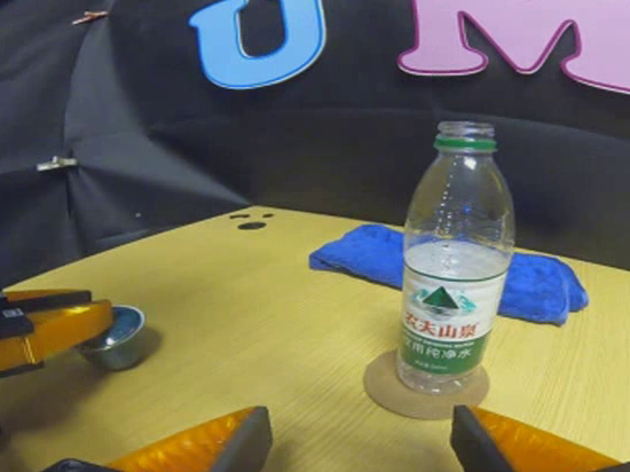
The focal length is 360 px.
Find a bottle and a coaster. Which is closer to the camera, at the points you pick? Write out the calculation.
Bottle: at (463, 221), depth ≈ 18.0 cm
Coaster: at (407, 402), depth ≈ 24.9 cm
Depths: 18.0 < 24.9
Closer: bottle
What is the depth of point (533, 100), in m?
0.361
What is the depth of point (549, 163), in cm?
40.8
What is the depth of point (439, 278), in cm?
19.9
